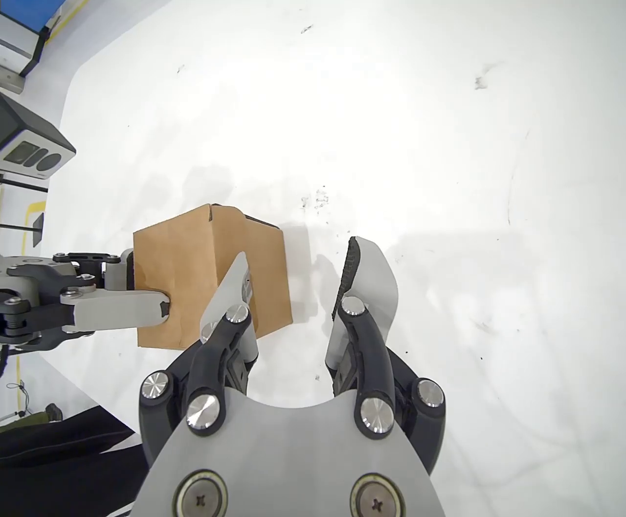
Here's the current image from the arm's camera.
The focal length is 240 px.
(1) please estimate depth for point column 196, row 303
Options: 14.0 cm | 7.3 cm
Solution: 14.0 cm
(2) For my depth test, please say which of point column 122, row 84 and point column 320, row 376 is the farther object.
Options: point column 320, row 376 | point column 122, row 84
Solution: point column 122, row 84
(3) Along the viewing direction, how far away is point column 270, row 226?
Options: 1.9 cm | 4.0 cm | 8.6 cm | 18.5 cm
Solution: 18.5 cm
(4) Calculate the distance from point column 300, row 136 to point column 196, row 303.
Options: 74.0 cm | 7.6 cm | 16.2 cm | 34.6 cm
Solution: 16.2 cm
(5) Estimate how far from the lens point column 510, row 396 is.
Options: 1.5 cm | 12.8 cm | 6.3 cm | 3.1 cm
Solution: 12.8 cm
(6) What depth would a depth sensor at the camera report for point column 192, row 176?
Options: 55.5 cm | 26.5 cm
Solution: 26.5 cm
